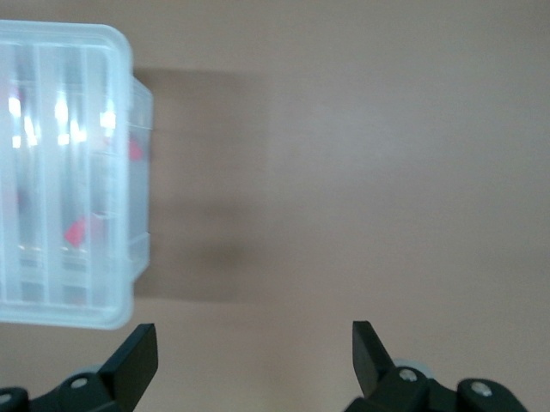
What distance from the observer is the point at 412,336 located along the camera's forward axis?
2.044 ft

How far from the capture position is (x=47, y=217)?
0.45 metres

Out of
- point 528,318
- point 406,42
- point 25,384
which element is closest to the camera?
point 406,42

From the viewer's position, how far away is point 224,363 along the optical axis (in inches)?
25.40

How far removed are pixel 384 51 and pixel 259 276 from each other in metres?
0.45

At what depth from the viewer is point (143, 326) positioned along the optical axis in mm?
144

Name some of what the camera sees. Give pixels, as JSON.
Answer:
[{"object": "clear box", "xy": [120, 129]}]

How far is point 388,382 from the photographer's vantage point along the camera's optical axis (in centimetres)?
10.3

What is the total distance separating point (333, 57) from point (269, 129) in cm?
16.1

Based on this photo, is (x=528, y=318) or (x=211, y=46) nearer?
(x=211, y=46)

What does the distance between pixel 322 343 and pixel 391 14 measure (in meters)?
0.60

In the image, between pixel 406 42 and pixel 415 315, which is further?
pixel 415 315

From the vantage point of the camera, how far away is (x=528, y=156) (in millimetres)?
571

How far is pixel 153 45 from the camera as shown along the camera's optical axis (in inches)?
22.46

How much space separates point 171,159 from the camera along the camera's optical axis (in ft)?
1.96

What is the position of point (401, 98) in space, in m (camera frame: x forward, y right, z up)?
(0.567, 0.213, 0.187)

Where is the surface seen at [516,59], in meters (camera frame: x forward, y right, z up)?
(0.551, 0.399, 0.247)

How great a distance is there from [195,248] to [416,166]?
16.68 inches
